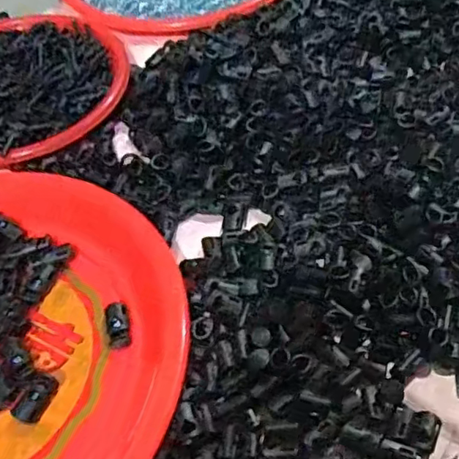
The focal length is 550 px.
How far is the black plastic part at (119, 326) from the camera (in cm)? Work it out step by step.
Opposite edges: (115, 302), (121, 348)
True size: about 2.7 cm
Apparent size = sqrt((121 - 115)^2 + (348 - 302)^2) = 46 px
Distance = focal length * true size / apparent size = 550 * 2.7 / 46 = 32.3 cm
